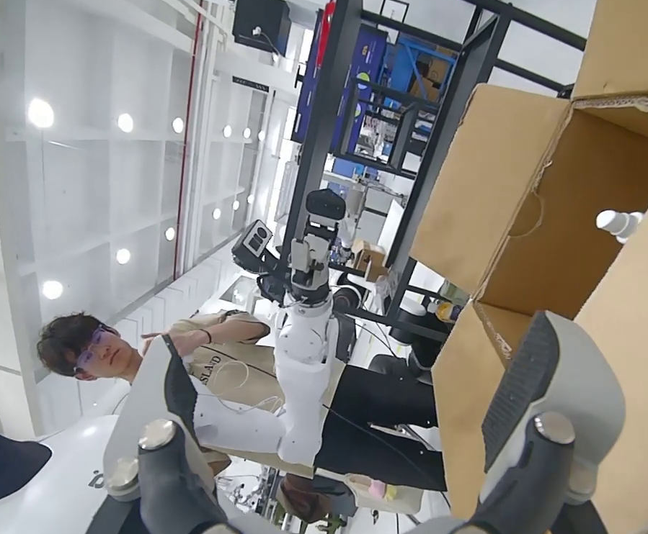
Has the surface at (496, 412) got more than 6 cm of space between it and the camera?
Yep.
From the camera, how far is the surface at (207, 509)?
About 6.7 cm.
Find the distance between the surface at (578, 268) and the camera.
About 37.4 cm.
